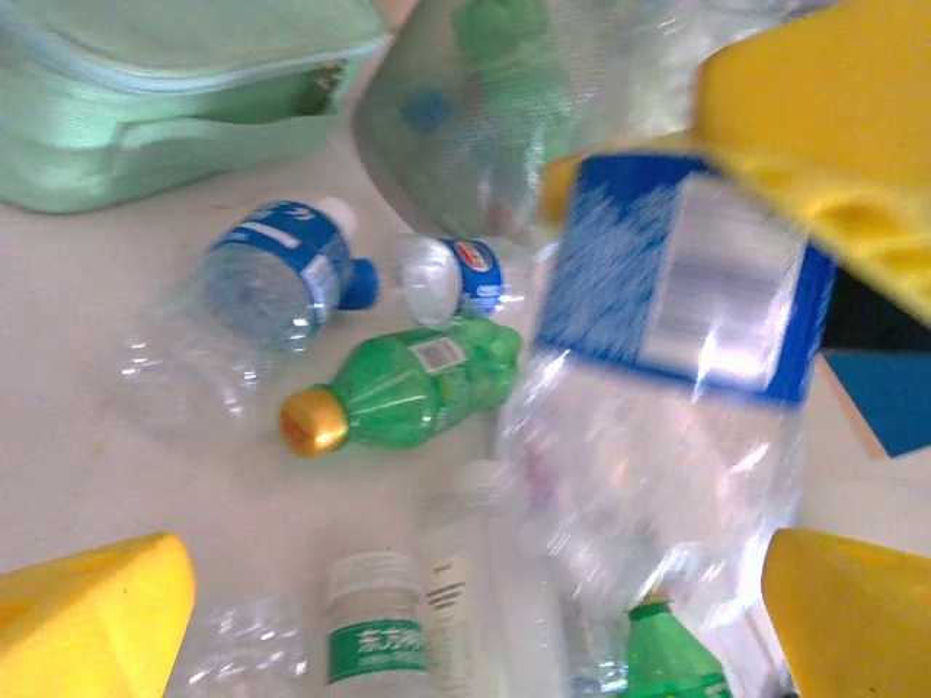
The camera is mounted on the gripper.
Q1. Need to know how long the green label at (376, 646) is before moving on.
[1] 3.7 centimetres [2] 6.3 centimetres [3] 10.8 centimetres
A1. 1

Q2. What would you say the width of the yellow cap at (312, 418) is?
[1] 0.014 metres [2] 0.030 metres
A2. 2

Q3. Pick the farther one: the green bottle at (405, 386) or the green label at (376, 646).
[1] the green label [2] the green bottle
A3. 2

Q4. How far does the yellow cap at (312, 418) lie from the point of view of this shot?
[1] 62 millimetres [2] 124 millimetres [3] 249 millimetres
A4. 3

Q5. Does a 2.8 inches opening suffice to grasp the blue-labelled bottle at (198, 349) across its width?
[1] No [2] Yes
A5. 2

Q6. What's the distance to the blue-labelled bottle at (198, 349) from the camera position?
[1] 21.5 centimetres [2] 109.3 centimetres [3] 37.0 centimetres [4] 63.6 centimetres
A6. 1

